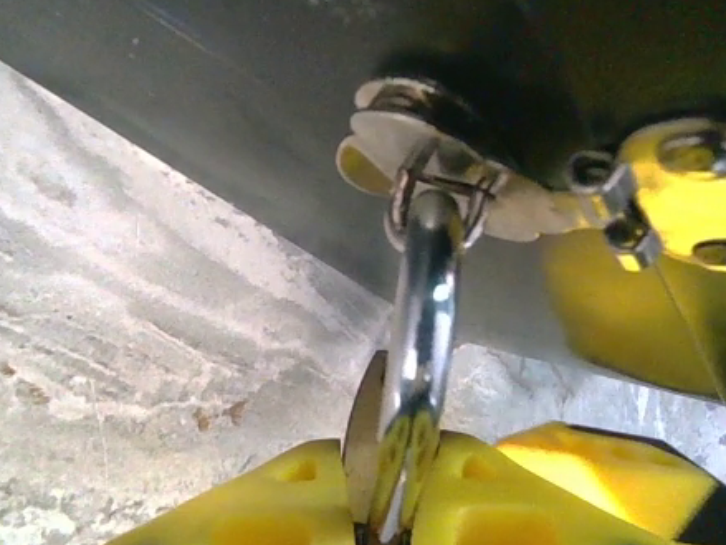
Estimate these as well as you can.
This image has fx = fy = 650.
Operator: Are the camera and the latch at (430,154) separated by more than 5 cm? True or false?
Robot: true
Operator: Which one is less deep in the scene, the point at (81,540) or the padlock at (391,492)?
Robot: the padlock at (391,492)
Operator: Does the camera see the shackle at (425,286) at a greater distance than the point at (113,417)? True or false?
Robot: false
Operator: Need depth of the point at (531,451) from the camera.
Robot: I'd say 16.0 cm.
